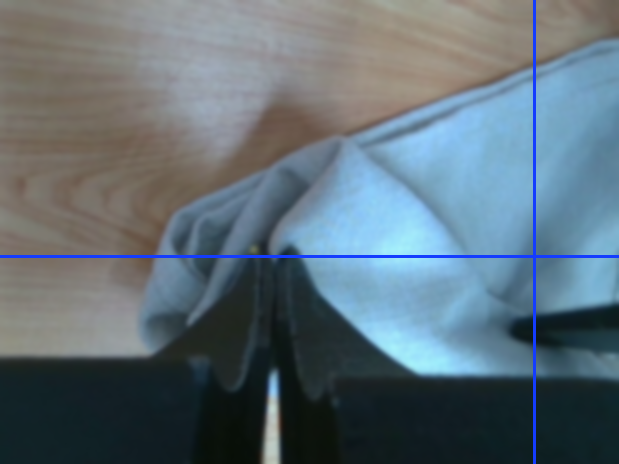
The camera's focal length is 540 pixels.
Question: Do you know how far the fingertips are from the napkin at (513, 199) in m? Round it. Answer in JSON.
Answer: {"value_m": 0.11}

